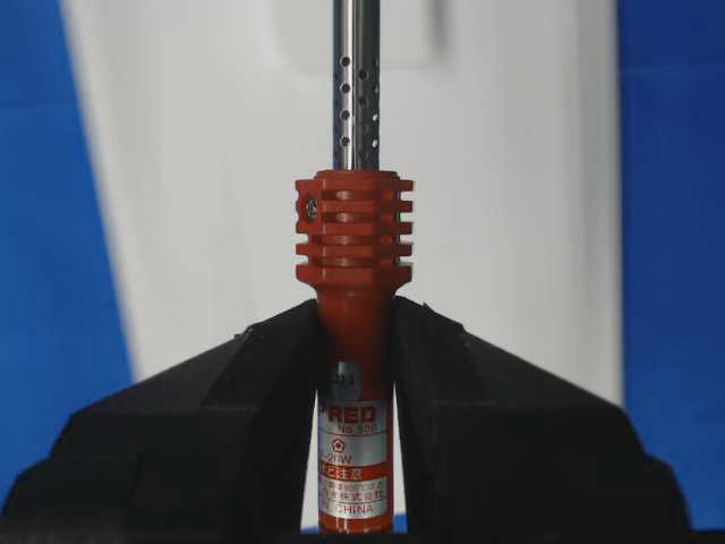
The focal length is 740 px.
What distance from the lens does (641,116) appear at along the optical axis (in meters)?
0.342

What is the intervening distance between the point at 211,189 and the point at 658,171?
8.23 inches

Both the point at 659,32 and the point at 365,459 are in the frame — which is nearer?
the point at 365,459

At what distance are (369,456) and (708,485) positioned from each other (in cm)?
33.7

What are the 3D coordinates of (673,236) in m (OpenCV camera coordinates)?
(0.154, -0.023, 0.360)

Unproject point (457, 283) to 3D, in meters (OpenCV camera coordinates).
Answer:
(0.047, 0.001, 0.349)

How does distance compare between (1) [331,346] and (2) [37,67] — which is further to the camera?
(2) [37,67]

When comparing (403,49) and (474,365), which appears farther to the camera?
(403,49)

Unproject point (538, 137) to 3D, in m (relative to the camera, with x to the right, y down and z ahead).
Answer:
(0.082, -0.066, 0.335)

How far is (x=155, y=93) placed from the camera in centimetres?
30.2

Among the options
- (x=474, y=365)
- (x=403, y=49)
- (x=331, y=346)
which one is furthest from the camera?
(x=403, y=49)

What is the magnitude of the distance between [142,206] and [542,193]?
18.0 centimetres

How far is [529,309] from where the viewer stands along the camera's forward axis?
0.357 m

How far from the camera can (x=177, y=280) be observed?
323 millimetres

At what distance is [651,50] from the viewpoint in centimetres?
33.5

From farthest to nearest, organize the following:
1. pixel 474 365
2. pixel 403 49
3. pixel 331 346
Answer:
pixel 403 49 > pixel 331 346 > pixel 474 365

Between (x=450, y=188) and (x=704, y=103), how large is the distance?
127 millimetres

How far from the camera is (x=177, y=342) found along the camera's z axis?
331mm

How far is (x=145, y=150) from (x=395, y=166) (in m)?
0.109

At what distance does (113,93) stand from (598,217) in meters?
0.226

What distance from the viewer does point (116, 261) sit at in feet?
1.147

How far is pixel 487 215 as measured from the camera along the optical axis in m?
0.341

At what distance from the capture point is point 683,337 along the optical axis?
381 millimetres
